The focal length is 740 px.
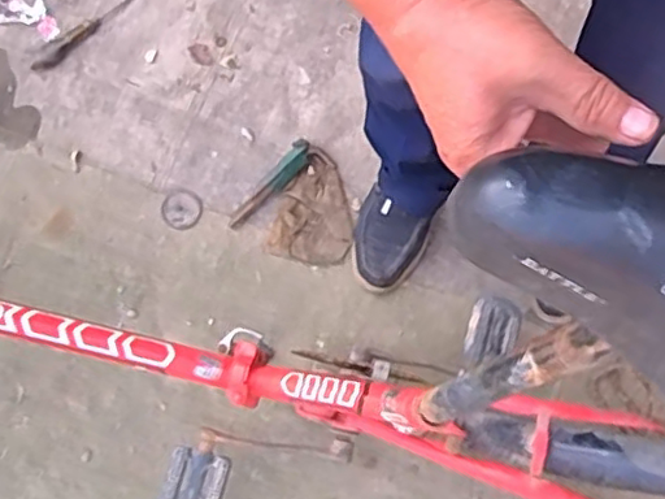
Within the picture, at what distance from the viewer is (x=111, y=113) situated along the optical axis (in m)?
1.140

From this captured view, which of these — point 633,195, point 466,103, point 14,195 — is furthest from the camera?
point 14,195

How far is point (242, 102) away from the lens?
1144mm

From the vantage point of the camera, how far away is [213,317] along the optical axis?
1.047 m

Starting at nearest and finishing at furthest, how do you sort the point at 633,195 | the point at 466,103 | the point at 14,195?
the point at 633,195 < the point at 466,103 < the point at 14,195

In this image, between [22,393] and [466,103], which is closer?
[466,103]

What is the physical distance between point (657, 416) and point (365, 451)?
0.386 meters

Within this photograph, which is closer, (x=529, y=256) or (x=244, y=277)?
(x=529, y=256)

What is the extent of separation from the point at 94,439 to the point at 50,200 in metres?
0.354

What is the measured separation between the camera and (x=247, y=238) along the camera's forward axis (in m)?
1.082

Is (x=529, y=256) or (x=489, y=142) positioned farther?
(x=489, y=142)

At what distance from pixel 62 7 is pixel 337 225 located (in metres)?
0.622

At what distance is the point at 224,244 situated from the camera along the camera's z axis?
3.556ft

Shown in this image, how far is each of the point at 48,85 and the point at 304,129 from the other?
0.392 m

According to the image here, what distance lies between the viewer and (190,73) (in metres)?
1.147

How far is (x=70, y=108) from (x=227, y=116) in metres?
0.237

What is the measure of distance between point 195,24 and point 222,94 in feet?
0.389

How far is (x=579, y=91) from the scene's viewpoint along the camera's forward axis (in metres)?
0.312

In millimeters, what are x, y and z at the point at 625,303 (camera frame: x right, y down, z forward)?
(114, 21, 287)

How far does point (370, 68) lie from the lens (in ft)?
2.477

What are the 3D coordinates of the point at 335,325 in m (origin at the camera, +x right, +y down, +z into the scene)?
(0.005, 0.107, 1.054)

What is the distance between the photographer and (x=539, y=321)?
1047mm

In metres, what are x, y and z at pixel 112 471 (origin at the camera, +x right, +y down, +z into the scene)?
(-0.289, 0.291, 0.997)
